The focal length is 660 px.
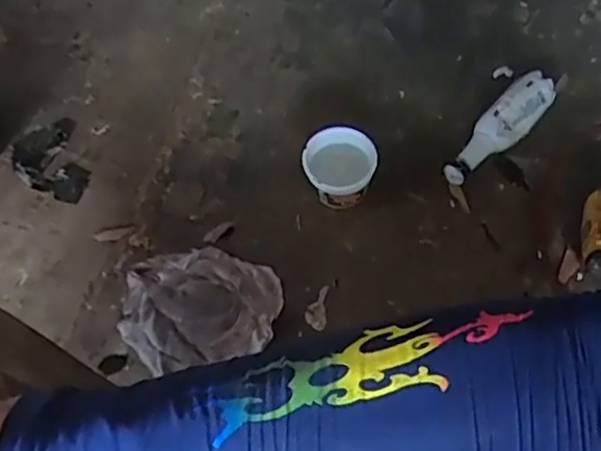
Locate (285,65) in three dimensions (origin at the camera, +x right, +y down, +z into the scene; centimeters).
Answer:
(-2.3, -24.9, 102.2)

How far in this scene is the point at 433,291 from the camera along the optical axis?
0.825 metres

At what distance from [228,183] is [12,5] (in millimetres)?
512

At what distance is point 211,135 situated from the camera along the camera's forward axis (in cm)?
96.5

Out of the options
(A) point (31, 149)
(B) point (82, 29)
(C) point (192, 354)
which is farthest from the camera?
(B) point (82, 29)

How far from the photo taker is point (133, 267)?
0.864 metres

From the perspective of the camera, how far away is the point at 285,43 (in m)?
1.050

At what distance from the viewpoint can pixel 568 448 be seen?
247 millimetres

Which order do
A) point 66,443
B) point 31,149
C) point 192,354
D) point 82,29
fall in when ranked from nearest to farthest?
1. point 66,443
2. point 192,354
3. point 31,149
4. point 82,29

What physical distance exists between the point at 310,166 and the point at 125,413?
607 millimetres

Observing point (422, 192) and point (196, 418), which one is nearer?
point (196, 418)

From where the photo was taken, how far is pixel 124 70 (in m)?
1.034

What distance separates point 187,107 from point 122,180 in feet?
0.487

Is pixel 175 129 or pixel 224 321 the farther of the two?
pixel 175 129

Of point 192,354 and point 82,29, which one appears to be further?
point 82,29

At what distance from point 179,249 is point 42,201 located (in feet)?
0.676

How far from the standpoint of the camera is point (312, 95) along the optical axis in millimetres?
968

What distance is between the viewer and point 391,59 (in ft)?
3.356

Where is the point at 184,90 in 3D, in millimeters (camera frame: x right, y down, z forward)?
(-175, -205, 1009)

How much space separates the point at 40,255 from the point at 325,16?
1.853 ft

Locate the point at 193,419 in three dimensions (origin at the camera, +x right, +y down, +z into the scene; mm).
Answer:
(-38, 70, 245)

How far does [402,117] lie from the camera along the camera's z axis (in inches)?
36.32

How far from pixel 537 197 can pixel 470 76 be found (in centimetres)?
22.6
